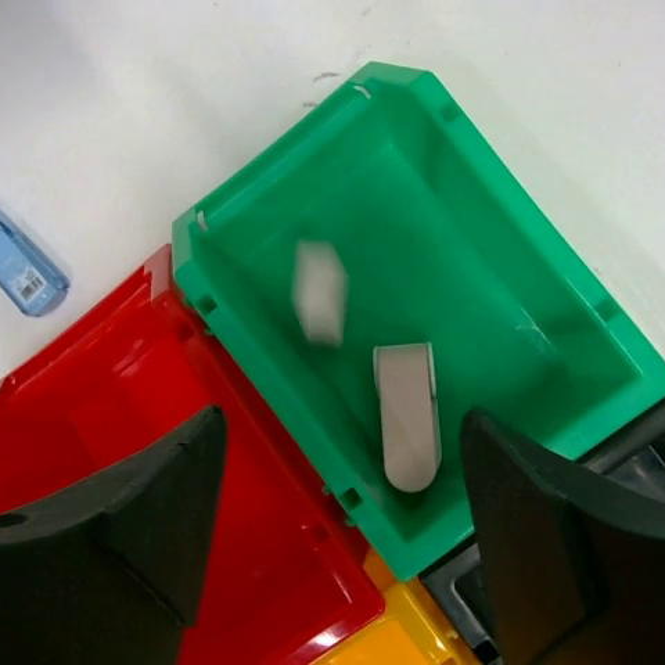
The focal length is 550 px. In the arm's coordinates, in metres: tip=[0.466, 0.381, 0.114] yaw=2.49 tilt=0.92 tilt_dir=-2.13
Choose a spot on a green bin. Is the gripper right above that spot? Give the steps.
Green bin: at (388, 176)
Spot straight below the gripper: (375, 396)
Error right in the image ~ 0.008 m
Error up in the image ~ 0.109 m
Image right, in the arm's axes = (cos(yaw), sin(yaw)) = (cos(2.49), sin(2.49)) = (-0.795, 0.606)
Image up, in the arm's axes = (-sin(yaw), cos(yaw)) = (-0.606, -0.795)
Move = error right * image right + error up * image up = 0.008 * (-0.795, 0.606) + 0.109 * (-0.606, -0.795) = (-0.072, -0.082) m
Goal = tip + move = (0.466, 0.381) + (-0.072, -0.082) = (0.394, 0.299) m
Distance to move = sqrt((-0.072)**2 + (-0.082)**2) = 0.109 m
Lined up (within 0.02 m)? 0.109 >= 0.02, so no
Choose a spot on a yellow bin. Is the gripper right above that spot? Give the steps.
Yellow bin: at (413, 633)
Spot straight below the gripper: (375, 396)
Error right in the image ~ 0.018 m
Error up in the image ~ -0.081 m
Image right, in the arm's axes = (cos(yaw), sin(yaw)) = (cos(2.49), sin(2.49)) = (-0.795, 0.606)
Image up, in the arm's axes = (-sin(yaw), cos(yaw)) = (-0.606, -0.795)
Move = error right * image right + error up * image up = 0.018 * (-0.795, 0.606) + (-0.081) * (-0.606, -0.795) = (0.035, 0.075) m
Goal = tip + move = (0.466, 0.381) + (0.035, 0.075) = (0.501, 0.456) m
Distance to move = sqrt(0.035**2 + 0.075**2) = 0.083 m
Lined up (within 0.02 m)? 0.083 >= 0.02, so no
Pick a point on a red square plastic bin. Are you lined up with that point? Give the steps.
Red square plastic bin: at (136, 367)
Spot straight below the gripper: (375, 396)
Error right in the image ~ -0.126 m
Error up in the image ~ 0.015 m
Image right, in the arm's axes = (cos(yaw), sin(yaw)) = (cos(2.49), sin(2.49)) = (-0.795, 0.606)
Image up, in the arm's axes = (-sin(yaw), cos(yaw)) = (-0.606, -0.795)
Move = error right * image right + error up * image up = -0.126 * (-0.795, 0.606) + 0.015 * (-0.606, -0.795) = (0.091, -0.088) m
Goal = tip + move = (0.466, 0.381) + (0.091, -0.088) = (0.557, 0.293) m
Distance to move = sqrt(0.091**2 + (-0.088)**2) = 0.127 m
Lined up (within 0.02 m)? 0.127 >= 0.02, so no
